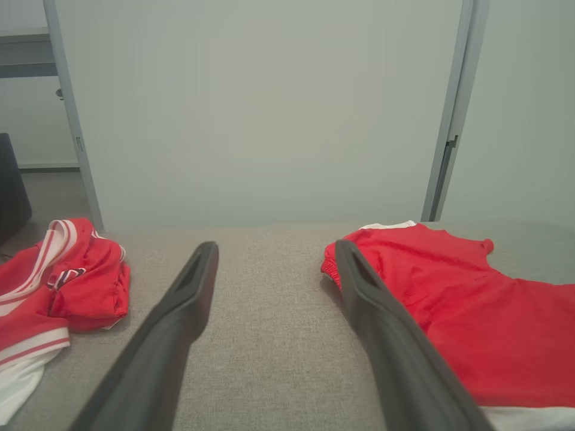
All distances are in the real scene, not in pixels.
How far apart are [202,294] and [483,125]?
3.175 feet

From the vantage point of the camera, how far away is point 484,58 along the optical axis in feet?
2.47

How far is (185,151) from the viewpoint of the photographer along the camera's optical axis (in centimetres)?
77.0

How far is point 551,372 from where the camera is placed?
0.25m

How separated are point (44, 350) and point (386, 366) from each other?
0.994 ft

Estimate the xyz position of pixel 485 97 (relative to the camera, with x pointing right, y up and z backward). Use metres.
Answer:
(0.523, 0.313, -0.791)

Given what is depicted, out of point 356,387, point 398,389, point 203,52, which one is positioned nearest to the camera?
point 398,389

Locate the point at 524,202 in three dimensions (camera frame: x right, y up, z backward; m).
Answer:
(0.744, 0.042, -0.924)

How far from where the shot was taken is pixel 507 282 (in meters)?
0.35

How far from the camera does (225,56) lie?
701mm

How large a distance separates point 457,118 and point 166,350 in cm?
94.3

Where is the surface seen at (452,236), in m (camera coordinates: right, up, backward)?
(0.267, -0.035, -0.481)

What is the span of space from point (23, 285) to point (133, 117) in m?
0.56

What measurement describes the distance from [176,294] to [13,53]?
0.99 metres

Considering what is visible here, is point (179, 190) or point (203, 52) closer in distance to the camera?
point (203, 52)

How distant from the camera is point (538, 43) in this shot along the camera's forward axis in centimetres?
74.4

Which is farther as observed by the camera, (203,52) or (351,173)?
(351,173)

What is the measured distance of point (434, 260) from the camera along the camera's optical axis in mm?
405

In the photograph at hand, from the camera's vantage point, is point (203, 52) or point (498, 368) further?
point (203, 52)

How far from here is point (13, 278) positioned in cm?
29.0

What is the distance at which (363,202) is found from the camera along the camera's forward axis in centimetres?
87.1

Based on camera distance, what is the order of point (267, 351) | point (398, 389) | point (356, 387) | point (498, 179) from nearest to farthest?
point (398, 389) < point (356, 387) < point (267, 351) < point (498, 179)

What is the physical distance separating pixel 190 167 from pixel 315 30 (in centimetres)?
45.2
